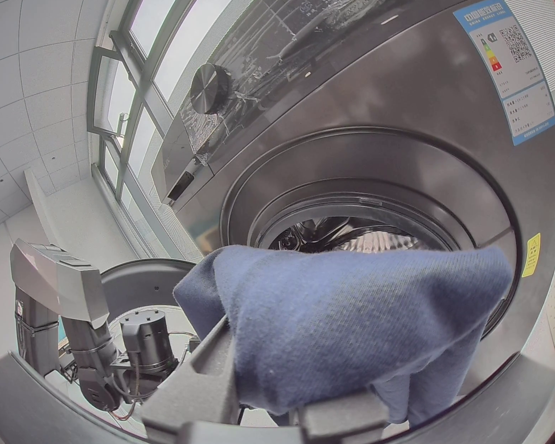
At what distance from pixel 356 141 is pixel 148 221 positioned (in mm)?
2874

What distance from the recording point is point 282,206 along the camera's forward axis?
0.766 ft

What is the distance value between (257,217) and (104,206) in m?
4.254

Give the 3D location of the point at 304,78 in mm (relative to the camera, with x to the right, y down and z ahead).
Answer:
(26, -122, 131)

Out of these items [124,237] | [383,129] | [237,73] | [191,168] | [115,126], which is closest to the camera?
[383,129]

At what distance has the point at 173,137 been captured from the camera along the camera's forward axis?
0.833 feet

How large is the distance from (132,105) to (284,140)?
2213 millimetres

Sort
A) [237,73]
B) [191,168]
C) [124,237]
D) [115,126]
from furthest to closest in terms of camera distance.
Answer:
1. [124,237]
2. [115,126]
3. [191,168]
4. [237,73]

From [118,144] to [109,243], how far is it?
1950 millimetres

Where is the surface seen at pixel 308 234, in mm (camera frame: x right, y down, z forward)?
(107, 44, 626)

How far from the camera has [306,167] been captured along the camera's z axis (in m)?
0.188

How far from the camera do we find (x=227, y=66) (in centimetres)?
15.3

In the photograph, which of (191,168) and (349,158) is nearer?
(349,158)

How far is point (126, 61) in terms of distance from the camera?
973mm

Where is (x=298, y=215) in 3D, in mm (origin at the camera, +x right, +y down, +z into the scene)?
(25, -8, 221)

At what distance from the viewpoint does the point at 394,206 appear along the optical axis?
16.3cm

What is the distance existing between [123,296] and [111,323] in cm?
6.9

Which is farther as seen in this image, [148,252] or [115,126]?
[148,252]

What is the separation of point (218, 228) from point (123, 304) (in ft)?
0.766

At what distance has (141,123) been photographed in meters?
1.488

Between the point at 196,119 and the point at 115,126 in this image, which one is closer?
the point at 196,119

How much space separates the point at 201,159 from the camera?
238mm

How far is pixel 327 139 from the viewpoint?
0.159 metres
